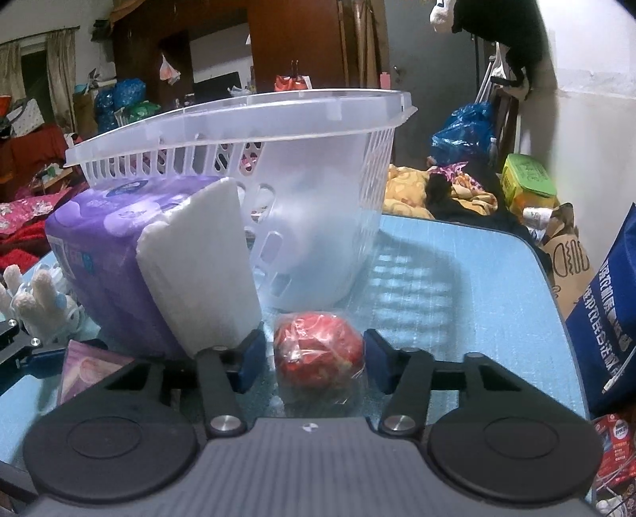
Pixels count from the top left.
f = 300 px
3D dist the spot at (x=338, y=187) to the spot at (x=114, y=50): 13 feet
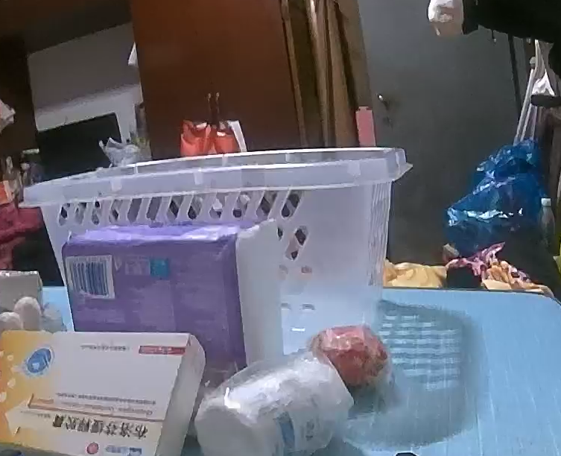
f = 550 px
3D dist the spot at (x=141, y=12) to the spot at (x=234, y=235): 9 feet
